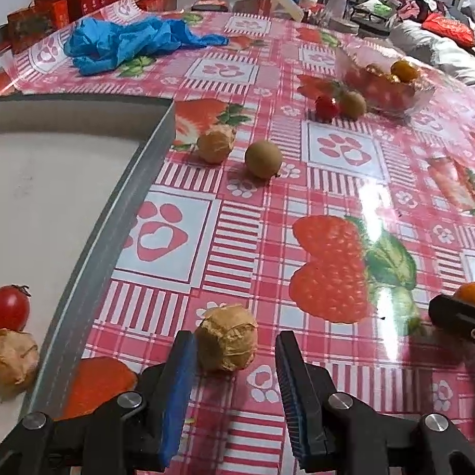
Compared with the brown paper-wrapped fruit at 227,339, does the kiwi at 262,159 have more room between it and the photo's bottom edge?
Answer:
yes
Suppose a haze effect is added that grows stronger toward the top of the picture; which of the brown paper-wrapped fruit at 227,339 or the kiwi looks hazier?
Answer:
the kiwi
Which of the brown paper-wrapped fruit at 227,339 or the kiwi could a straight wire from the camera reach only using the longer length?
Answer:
the kiwi
